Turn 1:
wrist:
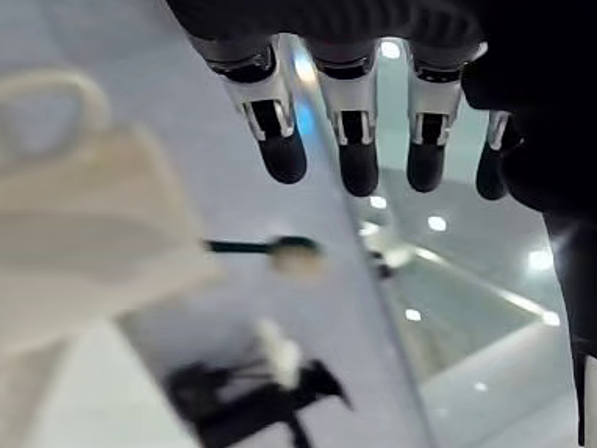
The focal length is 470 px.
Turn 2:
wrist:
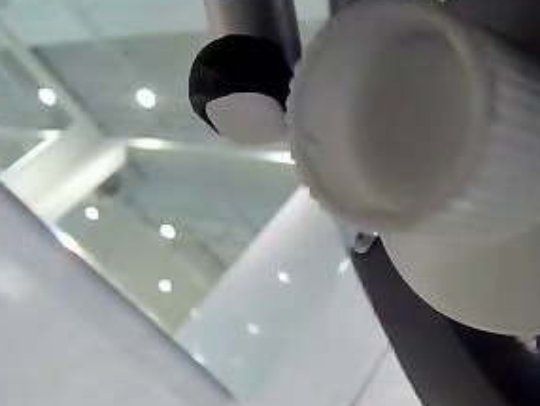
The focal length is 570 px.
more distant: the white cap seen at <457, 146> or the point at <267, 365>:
The point at <267, 365>
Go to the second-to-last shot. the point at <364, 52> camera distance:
4.3 in
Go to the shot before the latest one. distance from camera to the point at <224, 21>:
3.5 in
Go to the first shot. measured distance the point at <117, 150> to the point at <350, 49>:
5.2 in
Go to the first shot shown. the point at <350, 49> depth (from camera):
3.9 in
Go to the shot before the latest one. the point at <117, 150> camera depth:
8.2 in
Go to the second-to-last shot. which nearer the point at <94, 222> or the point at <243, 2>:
The point at <243, 2>
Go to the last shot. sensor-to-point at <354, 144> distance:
2.8 in
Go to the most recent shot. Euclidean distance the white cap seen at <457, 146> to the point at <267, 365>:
31.4 in
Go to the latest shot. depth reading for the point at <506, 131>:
2.4 in
